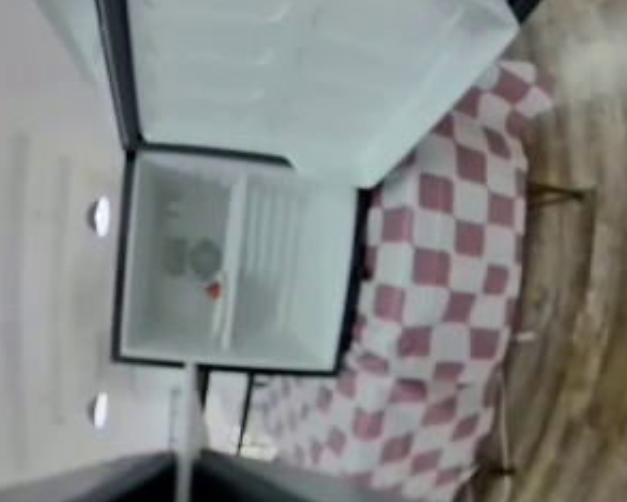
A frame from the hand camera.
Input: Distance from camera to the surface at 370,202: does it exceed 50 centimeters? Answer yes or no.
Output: yes
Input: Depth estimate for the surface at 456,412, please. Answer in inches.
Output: 27.2 inches
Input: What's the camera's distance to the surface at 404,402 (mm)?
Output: 621 millimeters
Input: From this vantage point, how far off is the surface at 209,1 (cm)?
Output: 29.6 centimeters
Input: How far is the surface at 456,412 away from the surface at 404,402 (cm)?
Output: 16.6 centimeters
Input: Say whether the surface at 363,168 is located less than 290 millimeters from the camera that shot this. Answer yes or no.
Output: no
